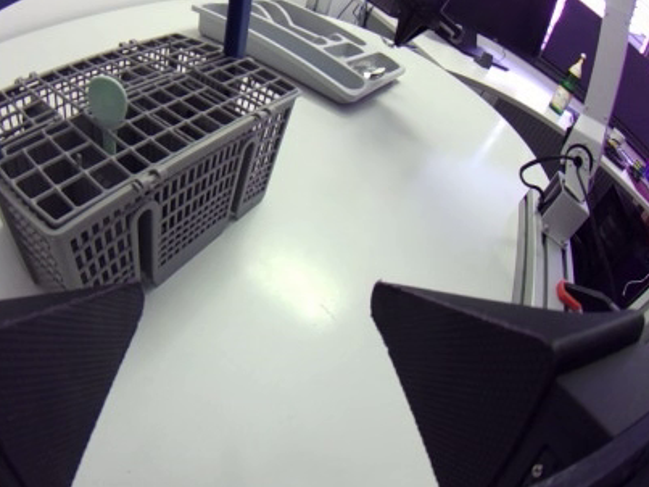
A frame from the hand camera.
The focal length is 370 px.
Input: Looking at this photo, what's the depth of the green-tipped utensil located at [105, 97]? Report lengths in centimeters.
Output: 15.9 centimeters.
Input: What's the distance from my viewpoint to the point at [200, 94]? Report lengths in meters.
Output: 0.226 meters.
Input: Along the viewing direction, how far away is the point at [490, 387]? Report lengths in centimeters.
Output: 6.1 centimeters.
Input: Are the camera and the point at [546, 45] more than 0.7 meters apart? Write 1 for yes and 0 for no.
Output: 1
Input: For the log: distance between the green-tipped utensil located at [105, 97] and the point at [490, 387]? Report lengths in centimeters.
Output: 20.7 centimeters.
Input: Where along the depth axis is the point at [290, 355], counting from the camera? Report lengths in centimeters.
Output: 26.0 centimeters.
